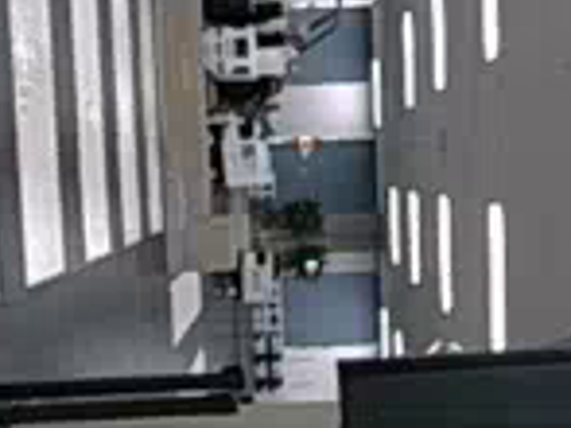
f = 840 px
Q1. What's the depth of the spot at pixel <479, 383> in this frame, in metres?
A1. around 1.777 m

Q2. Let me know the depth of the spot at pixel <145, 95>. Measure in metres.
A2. around 6.213 m

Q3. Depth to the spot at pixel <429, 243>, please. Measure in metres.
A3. around 8.919 m

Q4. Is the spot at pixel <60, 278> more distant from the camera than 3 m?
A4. yes

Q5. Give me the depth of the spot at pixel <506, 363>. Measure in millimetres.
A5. around 1797 mm

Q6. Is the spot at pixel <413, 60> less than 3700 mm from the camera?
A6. no

